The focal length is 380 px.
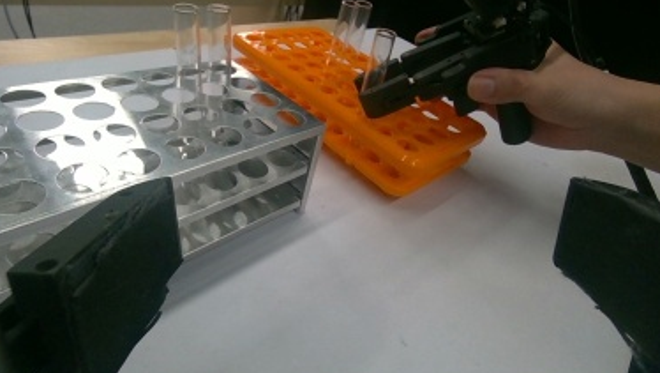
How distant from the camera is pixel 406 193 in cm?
30.1

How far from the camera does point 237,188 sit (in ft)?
0.710

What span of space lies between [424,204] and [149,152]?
0.221 m

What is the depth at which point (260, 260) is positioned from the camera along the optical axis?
23.9 cm

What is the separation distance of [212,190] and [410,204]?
0.567 feet

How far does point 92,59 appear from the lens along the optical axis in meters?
0.378

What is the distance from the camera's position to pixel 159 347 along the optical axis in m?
0.185

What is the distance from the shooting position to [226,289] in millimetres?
218

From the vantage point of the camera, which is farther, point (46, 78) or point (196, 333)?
point (46, 78)

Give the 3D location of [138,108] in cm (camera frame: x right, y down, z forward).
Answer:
(-10.3, -4.2, 20.4)

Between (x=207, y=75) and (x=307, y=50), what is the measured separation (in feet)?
0.561

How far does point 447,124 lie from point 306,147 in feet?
0.507

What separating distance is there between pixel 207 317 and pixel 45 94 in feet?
0.471

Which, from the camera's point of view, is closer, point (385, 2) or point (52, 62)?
point (52, 62)

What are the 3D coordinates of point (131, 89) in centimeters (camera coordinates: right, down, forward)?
(-11.4, -5.6, 21.7)

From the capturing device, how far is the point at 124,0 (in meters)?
1.410

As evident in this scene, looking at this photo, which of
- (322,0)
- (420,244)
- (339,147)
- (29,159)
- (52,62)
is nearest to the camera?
(29,159)

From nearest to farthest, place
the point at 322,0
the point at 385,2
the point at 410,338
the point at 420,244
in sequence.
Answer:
the point at 410,338, the point at 420,244, the point at 385,2, the point at 322,0

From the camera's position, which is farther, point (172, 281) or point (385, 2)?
point (385, 2)

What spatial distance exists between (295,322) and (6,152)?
15.7 centimetres

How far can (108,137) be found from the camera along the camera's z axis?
18.1cm

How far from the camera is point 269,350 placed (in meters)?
0.197

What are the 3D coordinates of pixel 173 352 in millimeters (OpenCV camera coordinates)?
(-76, 80, 184)
